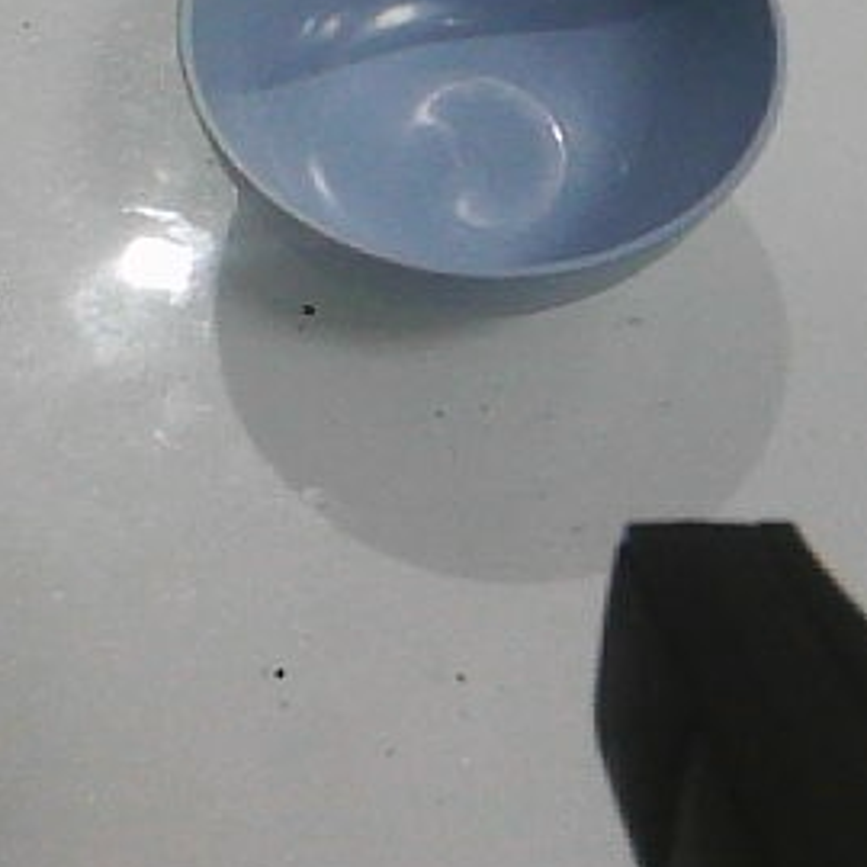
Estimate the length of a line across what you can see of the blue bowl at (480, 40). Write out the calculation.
True span ≈ 13.2 cm
Opposite edges: (181, 43), (778, 43)
Span in the image = 778 - 181 = 597 px
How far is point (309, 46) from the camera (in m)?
0.410
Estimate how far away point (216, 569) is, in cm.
34.7
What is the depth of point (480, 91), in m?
0.408
